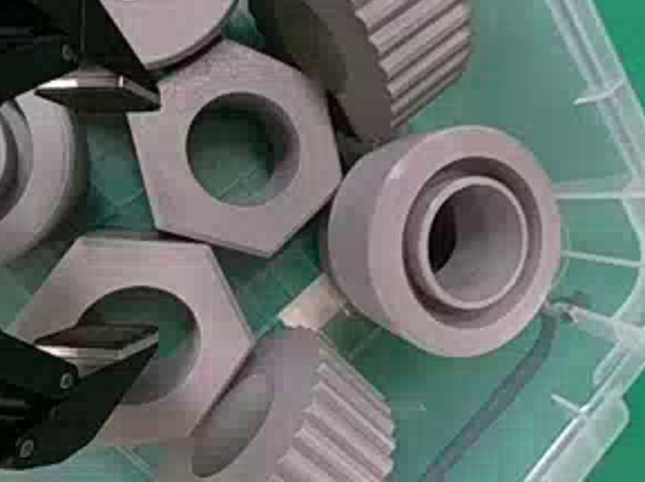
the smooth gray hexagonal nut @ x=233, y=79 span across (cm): 8.3
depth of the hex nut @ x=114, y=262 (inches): 7.6
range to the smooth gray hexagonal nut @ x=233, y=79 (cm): 20.7
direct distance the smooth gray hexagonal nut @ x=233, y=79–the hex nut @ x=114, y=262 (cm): 9.0
